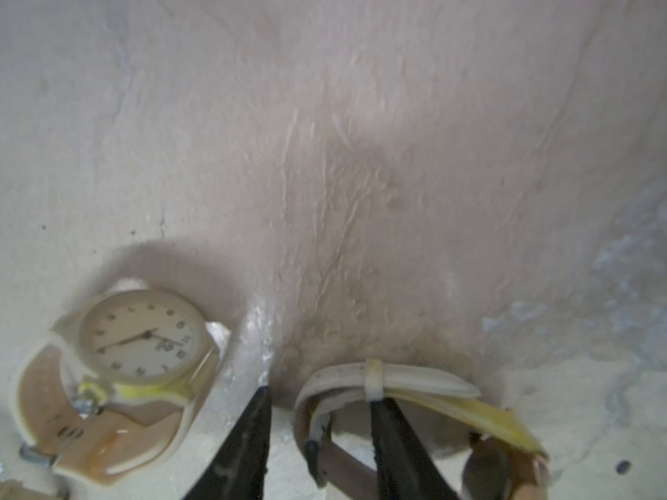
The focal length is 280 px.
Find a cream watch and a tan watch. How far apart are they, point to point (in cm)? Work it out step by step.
Cream watch: pixel (111, 389), depth ≈ 6.7 cm
Tan watch: pixel (369, 381), depth ≈ 8.3 cm
Offset in the image plane ≈ 6.5 cm
Depth offset = 8.3 − 6.7 = 1.6 cm
Distance = √(offset in the image plane² + depth offset²) = √(6.5² + 1.6²) = 6.7 cm
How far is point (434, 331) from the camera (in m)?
0.091
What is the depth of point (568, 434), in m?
0.098
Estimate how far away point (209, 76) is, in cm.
7.7
